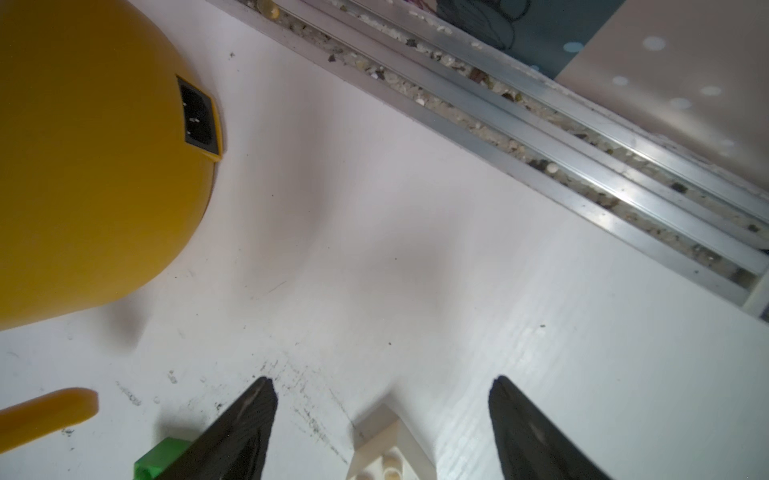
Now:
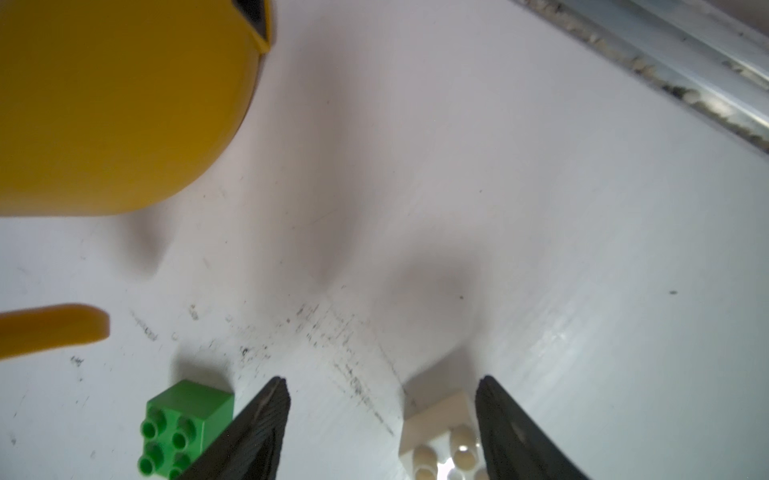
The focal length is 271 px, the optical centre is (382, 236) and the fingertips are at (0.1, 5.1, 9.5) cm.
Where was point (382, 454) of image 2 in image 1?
[337, 479]
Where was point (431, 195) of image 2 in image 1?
[360, 264]
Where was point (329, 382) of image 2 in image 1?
[292, 425]
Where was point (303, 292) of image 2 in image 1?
[264, 350]
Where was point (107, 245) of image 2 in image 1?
[92, 326]
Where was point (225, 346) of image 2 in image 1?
[201, 403]
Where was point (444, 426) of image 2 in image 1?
[379, 453]
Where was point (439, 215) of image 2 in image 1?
[367, 279]
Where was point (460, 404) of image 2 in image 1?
[393, 433]
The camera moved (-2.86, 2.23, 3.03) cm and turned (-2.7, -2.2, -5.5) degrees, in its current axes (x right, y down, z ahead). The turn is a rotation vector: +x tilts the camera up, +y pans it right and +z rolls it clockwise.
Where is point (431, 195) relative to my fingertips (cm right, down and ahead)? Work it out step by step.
Match in image 1: (360, 264)
Lens distortion: small
Corrected for the turn = (360, 264) rotated by (2.7, 2.2, 5.5) degrees = (369, 249)
Disparity in x = 369 - 431 = -62 px
Pixels from centre = 369 - 382 = -13 px
Depth = (focal length · move right - pixels from centre · move ahead) / disparity = (271 · (-2.86) - (-13) · 3.03) / (-62) = (-775.06 - (-39.39)) / (-62) = -735.67 / (-62) = 11.9 cm
Right of the camera = (x - centre x) · depth / focal length = (431 - 382) · 11.9 / 271 = 2.2 cm
Down from the camera = (y - centre y) · depth / focal length = (195 - 236) · 11.9 / 271 = -1.8 cm
From the fingertips = (right, down, depth) - fingertips = (2.2, -1.8, 11.9) - (0.1, 5.1, 9.5) = (2.1, -6.9, 2.4) cm
Would the fingertips close on that exact spot? no
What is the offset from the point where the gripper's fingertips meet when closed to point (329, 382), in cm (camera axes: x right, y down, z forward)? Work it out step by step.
Match in image 1: (292, 425)
Lens distortion: small
Corrected for the turn = (292, 425) rotated by (2.7, 2.2, 5.5) degrees = (290, 396)
Disparity in x = 290 - 329 = -39 px
Pixels from centre = 290 - 382 = -92 px
Depth = (focal length · move right - pixels from centre · move ahead) / disparity = (271 · (-2.86) - (-92) · 3.03) / (-39) = (-775.06 - (-278.76)) / (-39) = -496.3 / (-39) = 12.7 cm
Right of the camera ≈ -2.5 cm
Down from the camera ≈ 6.4 cm
From the fingertips = (right, down, depth) - fingertips = (-2.5, 6.4, 12.7) - (0.1, 5.1, 9.5) = (-2.6, 1.3, 3.2) cm
Would the fingertips close on that exact spot? no
